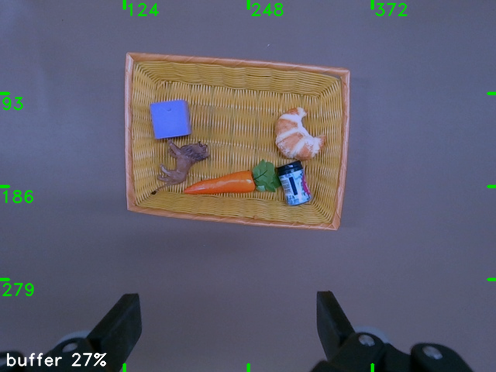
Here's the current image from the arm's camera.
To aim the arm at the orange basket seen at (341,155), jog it 17.8 centimetres to the right and 7.3 centimetres up.
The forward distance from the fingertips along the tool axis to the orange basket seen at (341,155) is 38.0 centimetres.
